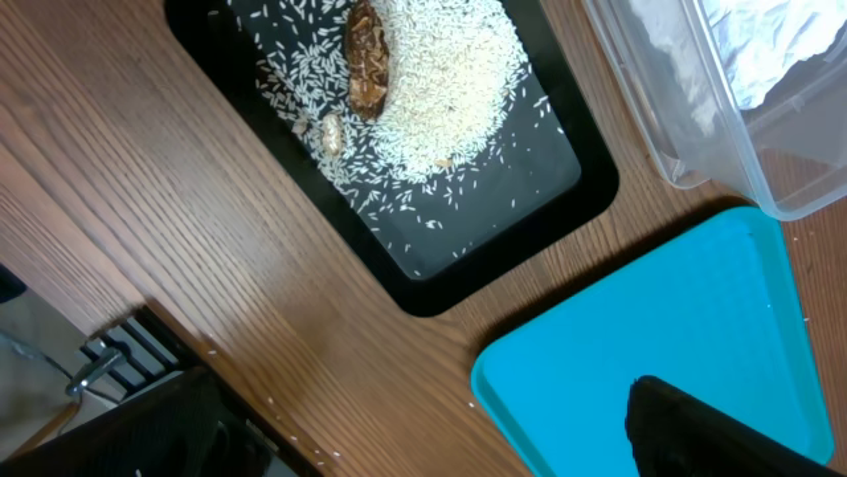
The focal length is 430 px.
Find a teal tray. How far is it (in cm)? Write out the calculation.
Pixel: (690, 319)
Opposite edges: (486, 408), (805, 329)
Size in the image = √((805 - 486)² + (408 - 329)²) = 329 px
Actual size ≈ 32.6 cm
Depth = focal length · actual size / size in the image = 430 · 32.6 / 329 = 42.6 cm
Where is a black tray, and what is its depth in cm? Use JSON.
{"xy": [560, 180], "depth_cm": 33.8}
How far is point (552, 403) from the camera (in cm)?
43.3
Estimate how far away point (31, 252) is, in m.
0.312
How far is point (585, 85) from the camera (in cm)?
31.2
